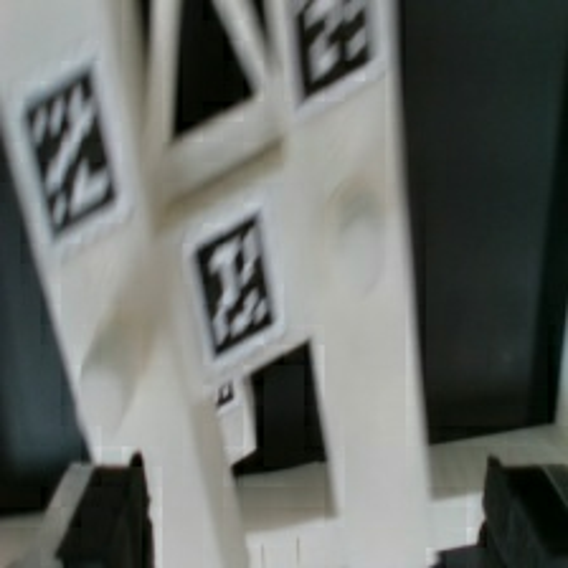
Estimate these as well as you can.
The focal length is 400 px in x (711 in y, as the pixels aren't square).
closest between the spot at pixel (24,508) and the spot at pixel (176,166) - The spot at pixel (176,166)
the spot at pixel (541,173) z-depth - 22 centimetres
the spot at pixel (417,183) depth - 21 centimetres
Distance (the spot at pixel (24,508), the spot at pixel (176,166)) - 20 centimetres
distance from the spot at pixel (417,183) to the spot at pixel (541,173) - 7 centimetres
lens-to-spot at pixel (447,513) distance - 23 centimetres
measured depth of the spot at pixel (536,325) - 23 centimetres
